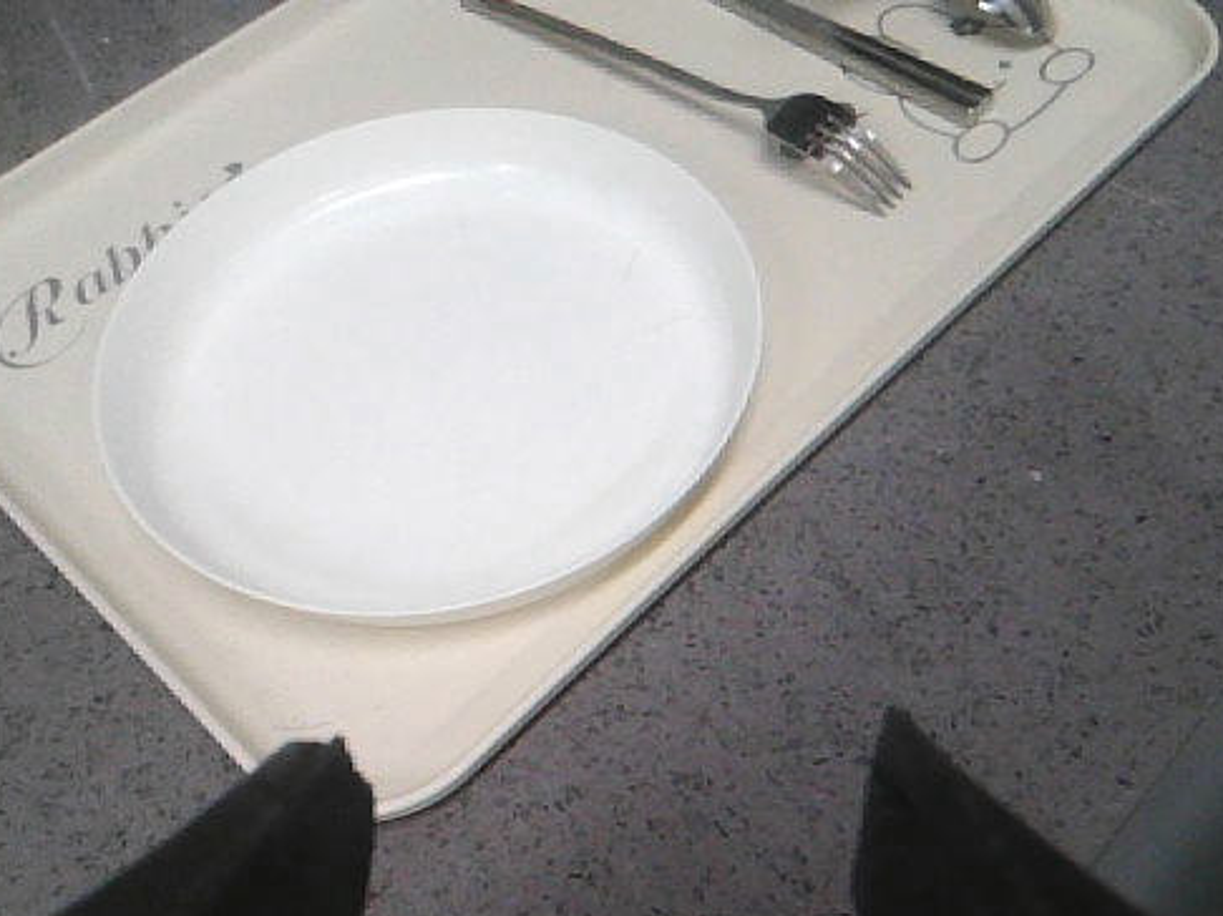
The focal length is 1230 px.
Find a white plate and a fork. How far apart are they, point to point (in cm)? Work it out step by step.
White plate: pixel (441, 353), depth ≈ 35.9 cm
Fork: pixel (816, 127), depth ≈ 38.1 cm
Gap in the image plane ≈ 13.4 cm
Depth gap = 38.1 - 35.9 = 2.2 cm
Straight-line distance = √(gap in the image plane² + depth gap²) = √(13.4² + 2.2²) = 13.6 cm
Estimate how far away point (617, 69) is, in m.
0.43
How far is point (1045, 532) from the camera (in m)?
0.31
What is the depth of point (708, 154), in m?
0.40
